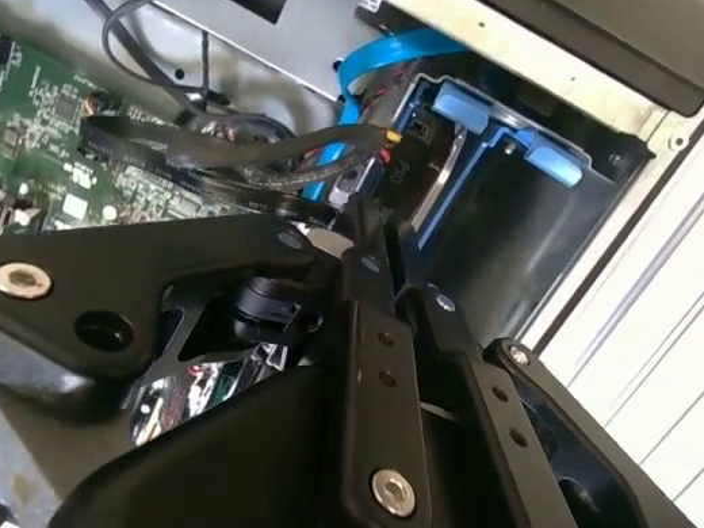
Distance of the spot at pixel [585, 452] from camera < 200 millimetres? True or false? true
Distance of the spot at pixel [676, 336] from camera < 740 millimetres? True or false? true
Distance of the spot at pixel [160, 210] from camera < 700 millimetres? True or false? true
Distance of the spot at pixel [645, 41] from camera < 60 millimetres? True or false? false
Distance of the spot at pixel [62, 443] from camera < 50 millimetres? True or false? false
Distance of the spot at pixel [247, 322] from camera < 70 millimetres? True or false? false
